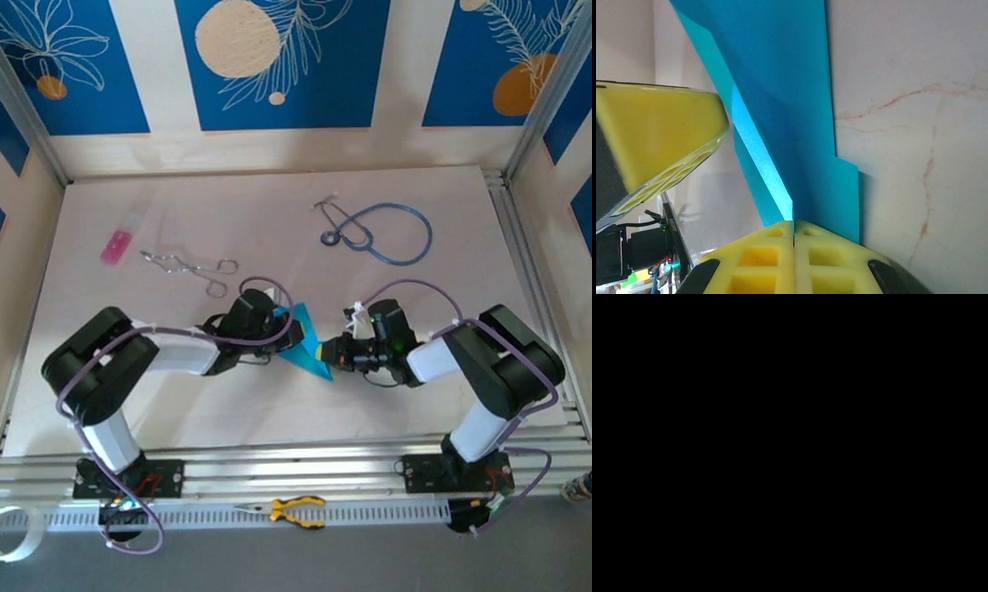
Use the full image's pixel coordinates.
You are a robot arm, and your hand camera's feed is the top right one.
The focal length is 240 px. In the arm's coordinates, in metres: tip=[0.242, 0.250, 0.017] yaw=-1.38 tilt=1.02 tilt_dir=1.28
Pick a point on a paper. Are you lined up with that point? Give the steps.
Paper: pixel (780, 92)
Going straight down, the gripper lands at: (812, 227)
Offset right in the image: about -0.003 m
Offset up in the image: about 0.055 m
Image right, in the arm's axes = (cos(yaw), sin(yaw)) = (cos(-1.38), sin(-1.38)) = (0.190, -0.982)
Image up, in the arm's axes = (-sin(yaw), cos(yaw)) = (0.982, 0.190)
Move = offset right * image right + offset up * image up = -0.003 * (0.190, -0.982) + 0.055 * (0.982, 0.190) = (0.053, 0.013) m
Target = tip + move = (0.242, 0.250) + (0.053, 0.013) = (0.295, 0.263) m
Length of the move = sqrt(0.053^2 + 0.013^2) = 0.055 m
Lined up (within 0.02 m)? 0.055 >= 0.02, so no
